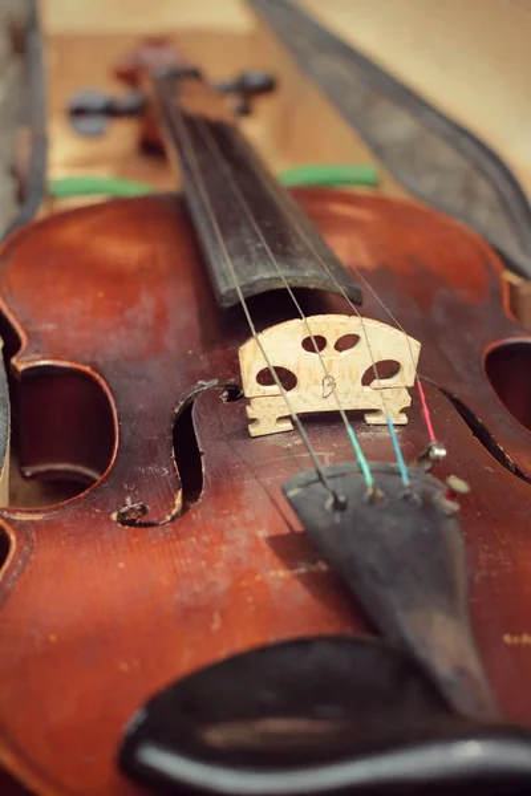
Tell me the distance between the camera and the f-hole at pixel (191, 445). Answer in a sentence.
It's roughly 36.8 cm from the lens.
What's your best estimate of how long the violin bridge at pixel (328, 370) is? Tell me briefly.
Maybe 4.9 cm.
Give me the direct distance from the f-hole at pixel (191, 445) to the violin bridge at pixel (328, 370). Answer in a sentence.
My estimate is 4.9 cm.
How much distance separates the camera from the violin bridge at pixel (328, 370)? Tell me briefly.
Somewhere near 34.6 cm.
